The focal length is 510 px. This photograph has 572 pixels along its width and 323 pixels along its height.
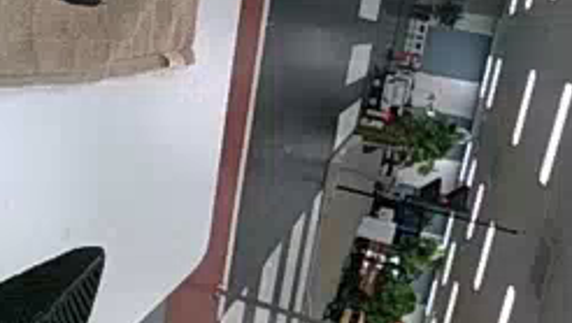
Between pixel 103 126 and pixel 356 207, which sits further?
pixel 356 207

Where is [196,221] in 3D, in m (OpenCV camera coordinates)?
(-0.123, 0.082, 0.708)

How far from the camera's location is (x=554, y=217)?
546.0cm

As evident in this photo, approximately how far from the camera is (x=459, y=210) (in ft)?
21.832

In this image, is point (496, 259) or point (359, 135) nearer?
point (496, 259)

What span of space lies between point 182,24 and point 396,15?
1137.3cm

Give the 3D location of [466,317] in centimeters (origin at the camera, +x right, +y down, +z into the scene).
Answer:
(334.0, 287.3, 945.3)

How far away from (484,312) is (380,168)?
3.362 meters

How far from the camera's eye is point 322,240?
774.4cm

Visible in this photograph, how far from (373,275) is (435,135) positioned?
4.488 meters

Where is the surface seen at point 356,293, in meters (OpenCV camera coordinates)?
(1.592, 2.942, 11.471)

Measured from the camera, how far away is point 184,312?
3.033 metres

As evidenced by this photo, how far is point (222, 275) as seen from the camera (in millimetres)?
3563

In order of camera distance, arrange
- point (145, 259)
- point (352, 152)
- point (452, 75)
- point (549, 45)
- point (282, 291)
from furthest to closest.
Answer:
point (452, 75) → point (352, 152) → point (549, 45) → point (282, 291) → point (145, 259)

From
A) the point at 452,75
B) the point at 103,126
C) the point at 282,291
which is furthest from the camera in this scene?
the point at 452,75

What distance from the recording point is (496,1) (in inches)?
531.28

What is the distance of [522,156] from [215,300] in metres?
5.907

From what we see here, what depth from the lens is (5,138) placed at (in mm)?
351

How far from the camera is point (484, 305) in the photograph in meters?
7.998

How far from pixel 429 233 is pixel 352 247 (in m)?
2.478

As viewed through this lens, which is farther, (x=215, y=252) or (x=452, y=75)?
(x=452, y=75)

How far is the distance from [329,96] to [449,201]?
2245mm

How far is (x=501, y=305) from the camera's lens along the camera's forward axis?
7.025 m
